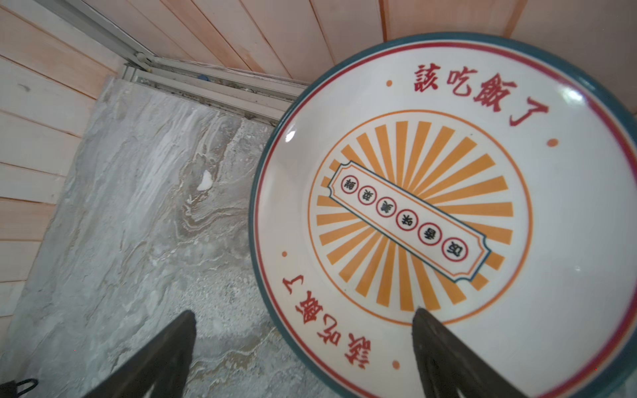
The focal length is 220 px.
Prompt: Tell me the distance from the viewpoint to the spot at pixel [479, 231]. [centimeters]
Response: It's roughly 12.0cm from the lens.

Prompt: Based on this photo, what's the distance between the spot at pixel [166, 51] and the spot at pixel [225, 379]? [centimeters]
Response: Roughly 42.5cm.

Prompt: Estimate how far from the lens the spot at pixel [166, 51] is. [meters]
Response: I'd estimate 0.355m.

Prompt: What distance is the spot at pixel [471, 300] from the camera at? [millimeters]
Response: Around 115mm.

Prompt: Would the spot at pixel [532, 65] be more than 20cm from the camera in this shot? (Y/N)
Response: N

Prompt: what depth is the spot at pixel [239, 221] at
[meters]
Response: About 0.200m from the camera.

